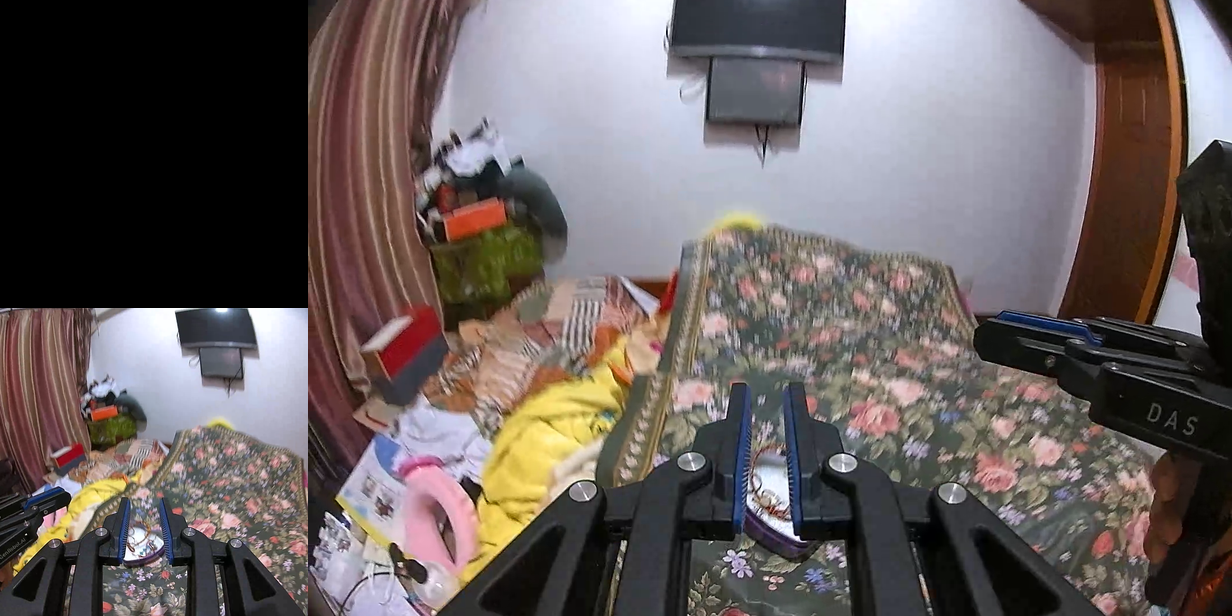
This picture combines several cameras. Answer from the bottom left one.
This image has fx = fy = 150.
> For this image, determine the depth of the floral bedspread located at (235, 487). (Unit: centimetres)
Around 46.0 centimetres
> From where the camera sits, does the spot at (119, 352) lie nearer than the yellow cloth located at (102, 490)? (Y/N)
N
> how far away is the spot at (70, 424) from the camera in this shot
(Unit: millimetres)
Around 1622 millimetres
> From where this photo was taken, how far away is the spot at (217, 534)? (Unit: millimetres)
Around 287 millimetres
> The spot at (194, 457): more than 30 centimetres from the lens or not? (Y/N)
Y
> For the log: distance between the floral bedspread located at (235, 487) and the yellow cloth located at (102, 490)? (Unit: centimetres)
Around 47.6 centimetres
